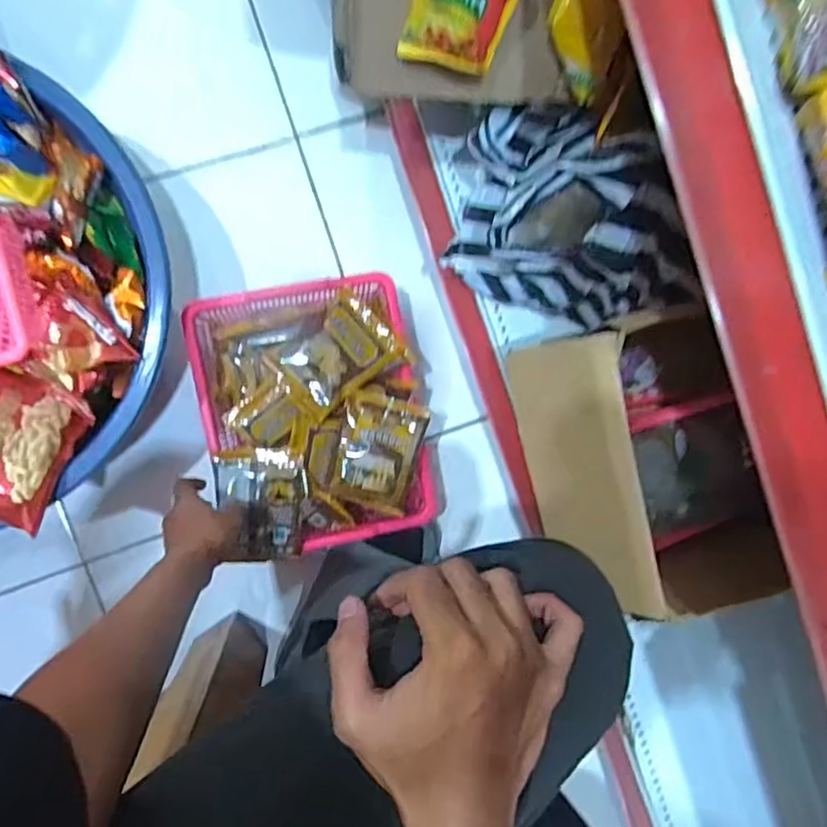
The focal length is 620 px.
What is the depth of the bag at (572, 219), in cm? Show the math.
Edge pixels: (441, 262), (695, 262)
Real size ~ 23.5 cm
Apparent size = 695 - 441 = 254 px
Depth = focal length * real size / apparent size = 620 * 23.5 / 254 = 57.4 cm
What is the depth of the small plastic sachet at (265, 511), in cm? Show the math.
Edge pixels: (259, 448), (259, 561)
Real size ~ 12.2 cm
Apparent size = 561 - 448 = 113 px
Depth = focal length * real size / apparent size = 620 * 12.2 / 113 = 66.9 cm
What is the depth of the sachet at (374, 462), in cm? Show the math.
Edge pixels: (392, 397), (365, 509)
Real size ~ 12.7 cm
Apparent size = sqrt((392 - 365)**2 + (509 - 397)**2) = 115 px
Depth = focal length * real size / apparent size = 620 * 12.7 / 115 = 68.5 cm
